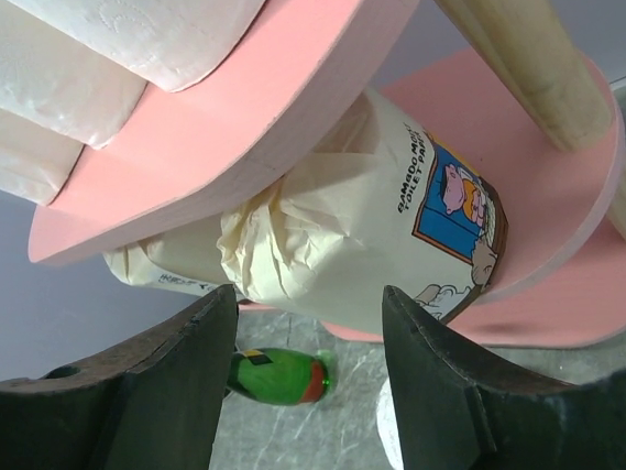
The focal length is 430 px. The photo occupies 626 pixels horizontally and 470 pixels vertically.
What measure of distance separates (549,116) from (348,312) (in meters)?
0.130

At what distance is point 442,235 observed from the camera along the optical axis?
0.631 ft

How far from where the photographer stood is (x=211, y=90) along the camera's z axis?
0.515ft

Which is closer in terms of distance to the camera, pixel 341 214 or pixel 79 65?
pixel 341 214

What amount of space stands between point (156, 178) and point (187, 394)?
3.91 inches

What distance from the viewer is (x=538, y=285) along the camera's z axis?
373mm

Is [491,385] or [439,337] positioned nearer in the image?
[491,385]

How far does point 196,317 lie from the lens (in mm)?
109

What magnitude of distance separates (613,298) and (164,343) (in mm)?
356

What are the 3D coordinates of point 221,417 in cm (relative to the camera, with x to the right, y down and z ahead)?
(-14.7, 29.5, 69.2)

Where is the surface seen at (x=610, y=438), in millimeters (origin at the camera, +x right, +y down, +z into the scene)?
(24, 17, 34)

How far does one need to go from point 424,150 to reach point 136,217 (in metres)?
0.121

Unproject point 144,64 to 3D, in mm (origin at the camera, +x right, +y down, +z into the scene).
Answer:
(-63, -64, 164)

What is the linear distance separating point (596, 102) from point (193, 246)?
25.7 centimetres

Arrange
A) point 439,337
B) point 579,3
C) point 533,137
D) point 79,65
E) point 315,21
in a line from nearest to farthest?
point 439,337 < point 315,21 < point 79,65 < point 533,137 < point 579,3

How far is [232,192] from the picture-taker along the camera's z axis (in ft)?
0.455

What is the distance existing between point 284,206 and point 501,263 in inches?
5.06

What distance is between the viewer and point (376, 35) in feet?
0.362

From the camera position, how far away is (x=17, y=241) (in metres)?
0.704

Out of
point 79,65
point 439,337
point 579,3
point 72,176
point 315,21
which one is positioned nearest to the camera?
point 439,337

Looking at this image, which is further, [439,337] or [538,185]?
[538,185]

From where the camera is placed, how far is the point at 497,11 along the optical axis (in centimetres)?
14.9

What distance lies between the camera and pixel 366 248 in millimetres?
171
